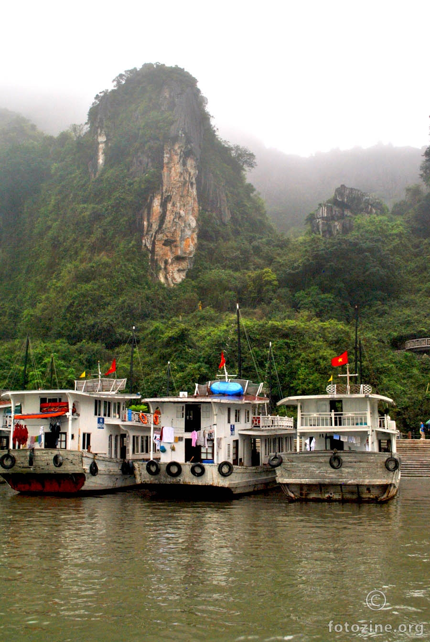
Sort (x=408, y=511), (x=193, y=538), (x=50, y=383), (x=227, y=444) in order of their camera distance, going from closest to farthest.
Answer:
(x=193, y=538)
(x=408, y=511)
(x=227, y=444)
(x=50, y=383)

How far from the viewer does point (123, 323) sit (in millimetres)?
58469

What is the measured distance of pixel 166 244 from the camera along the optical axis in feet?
221

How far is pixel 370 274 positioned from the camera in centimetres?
6041

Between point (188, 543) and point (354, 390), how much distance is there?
38.4 feet

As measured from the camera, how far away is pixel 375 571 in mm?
11453

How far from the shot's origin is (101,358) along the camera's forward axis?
52812mm

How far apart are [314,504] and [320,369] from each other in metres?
20.5

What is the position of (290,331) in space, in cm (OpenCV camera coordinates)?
(554, 76, 4522)

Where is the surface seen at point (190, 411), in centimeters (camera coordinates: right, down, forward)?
(-94, 354, 2386)

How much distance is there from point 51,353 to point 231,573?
40.1 meters

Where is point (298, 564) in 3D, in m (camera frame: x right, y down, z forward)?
(1.62, 4.71, 11.87)

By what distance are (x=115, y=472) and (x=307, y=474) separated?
8395 mm

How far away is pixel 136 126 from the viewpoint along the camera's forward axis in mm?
77062

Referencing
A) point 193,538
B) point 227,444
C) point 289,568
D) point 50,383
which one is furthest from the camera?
point 50,383

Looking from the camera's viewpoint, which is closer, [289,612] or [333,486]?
[289,612]

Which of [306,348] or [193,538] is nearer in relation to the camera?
[193,538]

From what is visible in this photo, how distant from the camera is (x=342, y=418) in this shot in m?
22.9

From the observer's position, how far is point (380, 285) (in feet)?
202

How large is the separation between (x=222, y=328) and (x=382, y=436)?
74.0ft

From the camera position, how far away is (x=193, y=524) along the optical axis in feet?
55.1

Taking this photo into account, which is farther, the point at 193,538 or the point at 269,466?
the point at 269,466

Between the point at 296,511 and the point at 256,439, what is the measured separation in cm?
777
